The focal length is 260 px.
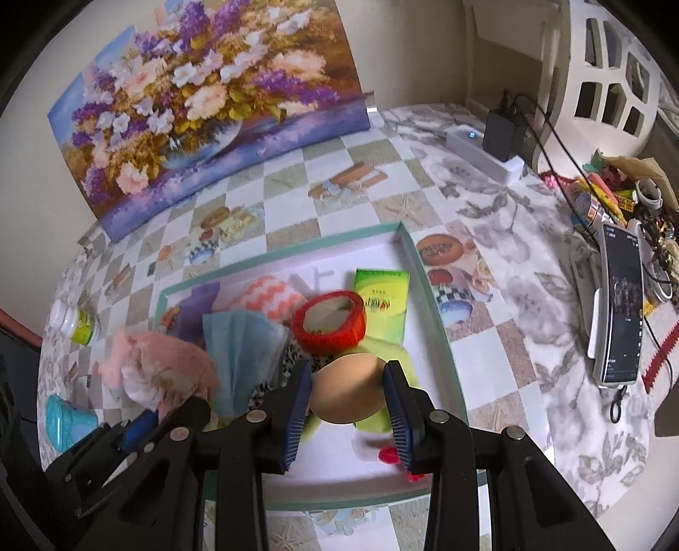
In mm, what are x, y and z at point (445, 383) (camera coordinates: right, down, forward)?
(81, 68, 190)

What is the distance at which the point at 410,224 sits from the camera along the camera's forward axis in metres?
0.27

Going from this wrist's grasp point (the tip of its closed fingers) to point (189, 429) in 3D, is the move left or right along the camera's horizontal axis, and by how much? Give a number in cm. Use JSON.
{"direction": "left", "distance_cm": 5.1}

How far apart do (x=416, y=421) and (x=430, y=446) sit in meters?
0.01

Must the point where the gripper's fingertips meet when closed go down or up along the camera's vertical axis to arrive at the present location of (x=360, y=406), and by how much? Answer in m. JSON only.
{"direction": "down", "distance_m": 0.018}

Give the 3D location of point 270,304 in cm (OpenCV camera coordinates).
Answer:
(-6.4, 0.5, 22.3)

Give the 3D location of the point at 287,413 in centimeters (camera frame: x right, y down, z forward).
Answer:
(-1.9, 3.8, 7.9)

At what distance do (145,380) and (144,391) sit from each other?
0.035 ft

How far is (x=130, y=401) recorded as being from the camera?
0.781ft

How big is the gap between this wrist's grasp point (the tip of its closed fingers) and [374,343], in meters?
0.06

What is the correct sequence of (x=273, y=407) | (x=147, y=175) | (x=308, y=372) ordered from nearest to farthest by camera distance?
(x=273, y=407) < (x=308, y=372) < (x=147, y=175)

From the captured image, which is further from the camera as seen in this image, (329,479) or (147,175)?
(147,175)

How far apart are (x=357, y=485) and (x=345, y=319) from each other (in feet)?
0.45

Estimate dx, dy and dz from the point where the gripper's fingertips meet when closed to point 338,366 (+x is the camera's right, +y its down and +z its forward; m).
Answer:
(-0.004, -0.004, -0.007)

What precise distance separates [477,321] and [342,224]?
17.6 cm

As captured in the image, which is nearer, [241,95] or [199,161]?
[241,95]

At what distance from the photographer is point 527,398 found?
170 mm

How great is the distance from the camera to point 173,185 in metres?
0.37

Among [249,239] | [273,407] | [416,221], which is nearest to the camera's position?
[273,407]

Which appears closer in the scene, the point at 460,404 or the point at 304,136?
the point at 460,404

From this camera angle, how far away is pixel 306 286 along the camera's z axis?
0.835 feet

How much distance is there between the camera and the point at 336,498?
16.5 centimetres

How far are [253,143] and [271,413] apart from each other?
0.42 meters

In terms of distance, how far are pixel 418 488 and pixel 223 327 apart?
0.656 feet

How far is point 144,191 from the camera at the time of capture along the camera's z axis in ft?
1.16

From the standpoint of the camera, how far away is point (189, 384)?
0.12 metres

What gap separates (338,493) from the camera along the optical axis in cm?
16.8
